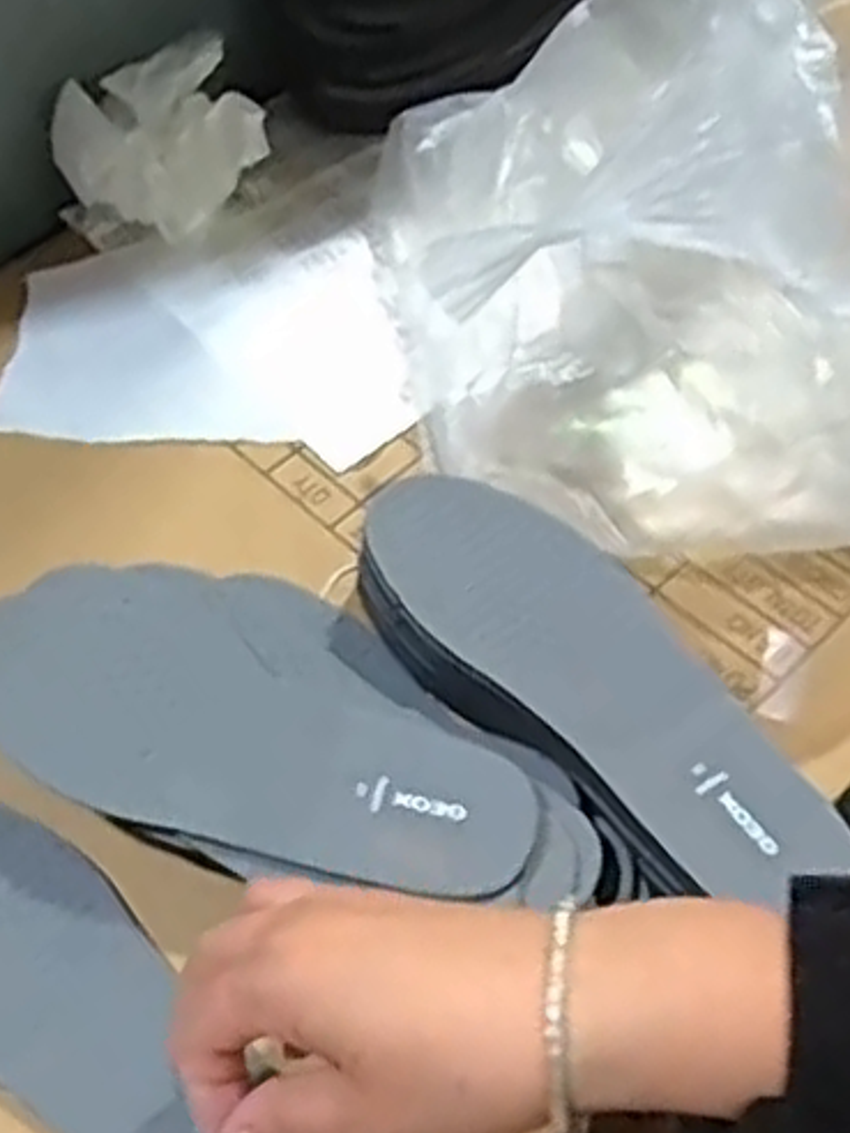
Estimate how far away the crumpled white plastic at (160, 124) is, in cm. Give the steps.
Edge pixels: (68, 186), (265, 111)
Physical size ≈ 9.9 cm
Size in the image = √((265 − 68)² + (186 − 111)²) = 211 px
Focal length ≈ 1320 px
Depth = focal length × physical size ÷ size in the image = 1320 × 9.9 ÷ 211 = 61.9 cm
